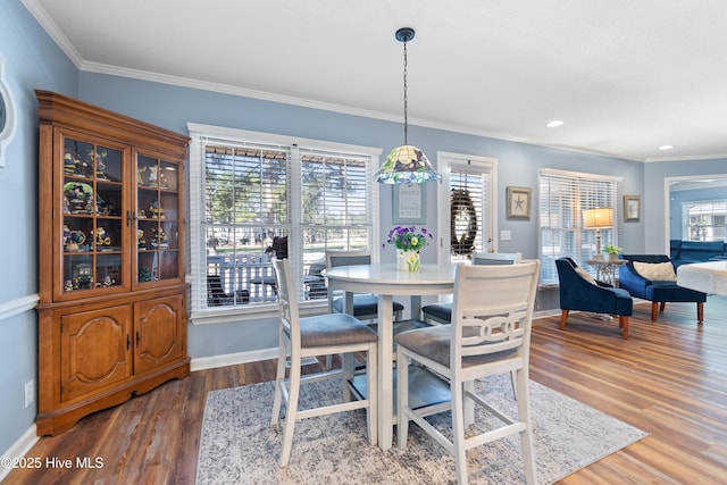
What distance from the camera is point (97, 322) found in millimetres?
2123

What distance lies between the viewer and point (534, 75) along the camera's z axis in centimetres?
282

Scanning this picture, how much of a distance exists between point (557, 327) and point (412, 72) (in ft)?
11.3

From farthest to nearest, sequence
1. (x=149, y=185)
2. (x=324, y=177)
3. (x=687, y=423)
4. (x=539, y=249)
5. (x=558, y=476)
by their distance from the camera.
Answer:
(x=539, y=249) > (x=324, y=177) > (x=149, y=185) > (x=687, y=423) > (x=558, y=476)

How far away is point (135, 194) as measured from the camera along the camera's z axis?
7.80 feet

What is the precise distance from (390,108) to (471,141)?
131cm

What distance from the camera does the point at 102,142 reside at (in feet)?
7.21

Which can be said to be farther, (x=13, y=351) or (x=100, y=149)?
(x=100, y=149)

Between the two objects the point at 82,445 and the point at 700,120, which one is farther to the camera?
the point at 700,120

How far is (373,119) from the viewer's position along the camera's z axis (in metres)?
3.68

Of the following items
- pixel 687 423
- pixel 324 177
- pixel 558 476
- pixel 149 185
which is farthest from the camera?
pixel 324 177

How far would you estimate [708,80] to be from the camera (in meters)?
2.90

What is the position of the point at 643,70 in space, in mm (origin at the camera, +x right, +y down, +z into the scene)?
(2255, -1381, 2746)

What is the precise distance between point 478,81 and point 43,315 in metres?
3.45

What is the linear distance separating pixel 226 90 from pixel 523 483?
345cm

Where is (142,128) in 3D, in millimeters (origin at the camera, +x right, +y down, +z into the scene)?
(-1534, -788, 2367)

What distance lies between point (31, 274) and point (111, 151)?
89 cm

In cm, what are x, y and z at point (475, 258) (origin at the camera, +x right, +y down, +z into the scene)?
(93, 13, 282)

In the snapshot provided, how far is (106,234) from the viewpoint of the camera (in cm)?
227

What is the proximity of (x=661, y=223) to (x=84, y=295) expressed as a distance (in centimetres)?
761

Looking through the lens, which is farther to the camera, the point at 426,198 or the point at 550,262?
the point at 550,262

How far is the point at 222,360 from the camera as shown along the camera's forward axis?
3.00 meters

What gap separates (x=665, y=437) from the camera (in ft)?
6.18
